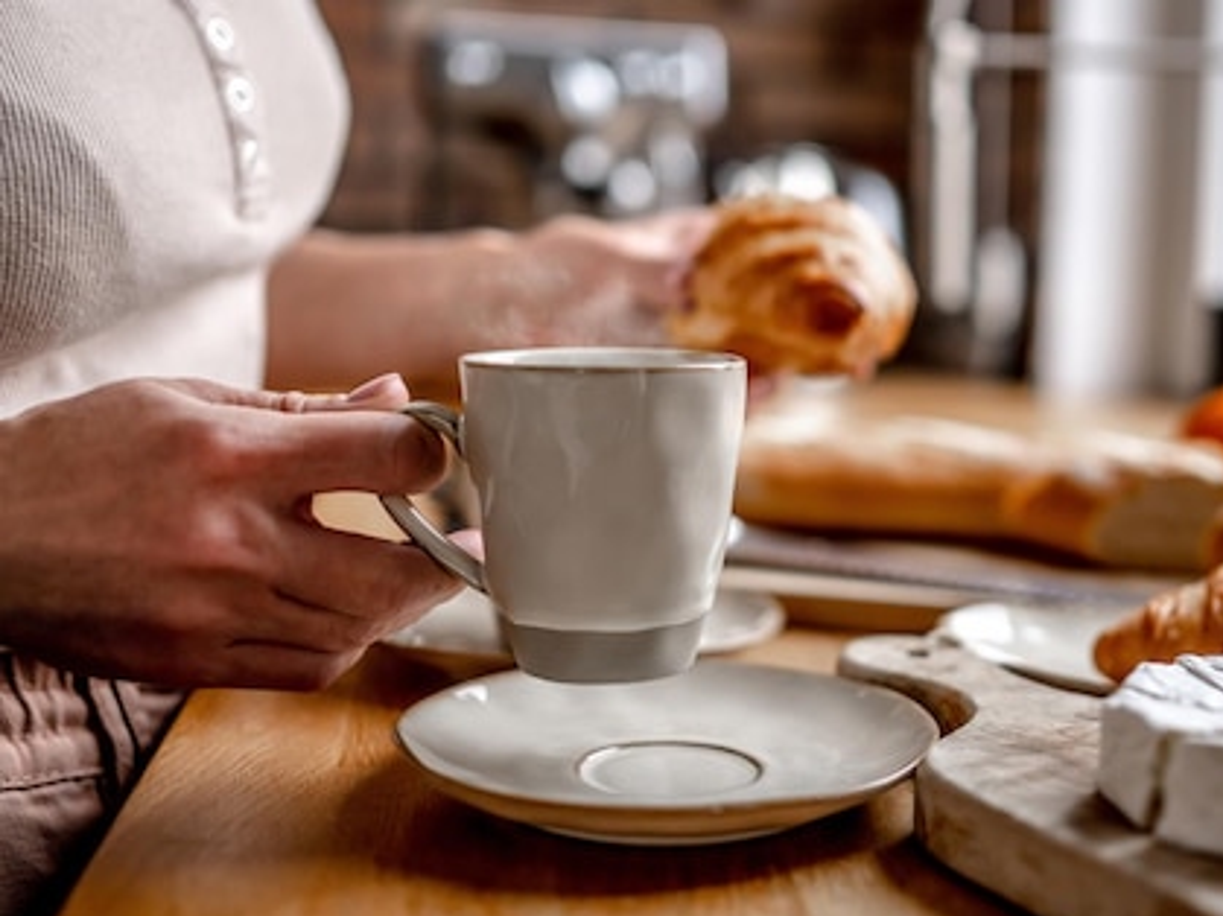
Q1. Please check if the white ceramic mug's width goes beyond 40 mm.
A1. Yes

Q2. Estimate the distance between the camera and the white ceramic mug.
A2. 752 mm

